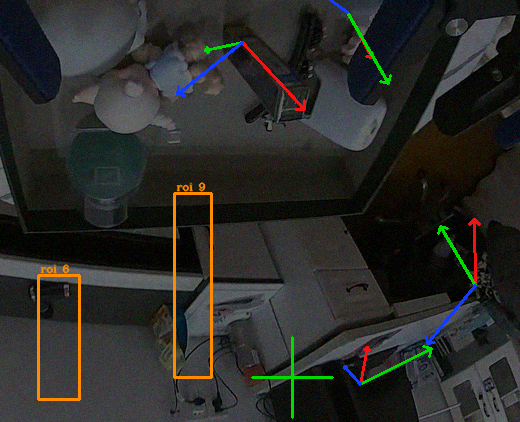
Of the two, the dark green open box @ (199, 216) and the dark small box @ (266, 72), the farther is the dark green open box.
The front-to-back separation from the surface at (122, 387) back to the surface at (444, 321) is 60.7 cm.
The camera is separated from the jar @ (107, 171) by 19.1 cm.
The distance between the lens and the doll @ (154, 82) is 17.9 cm.
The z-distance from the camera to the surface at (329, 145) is 30.6 cm.
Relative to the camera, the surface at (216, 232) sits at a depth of 120.9 cm.
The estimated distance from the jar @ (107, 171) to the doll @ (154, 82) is 6.0 cm.
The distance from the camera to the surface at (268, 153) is 29.0 cm.
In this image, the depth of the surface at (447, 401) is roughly 182.7 cm.
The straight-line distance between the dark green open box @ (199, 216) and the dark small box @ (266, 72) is 12.7 cm.
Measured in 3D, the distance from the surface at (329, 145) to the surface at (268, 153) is 6.0 cm.
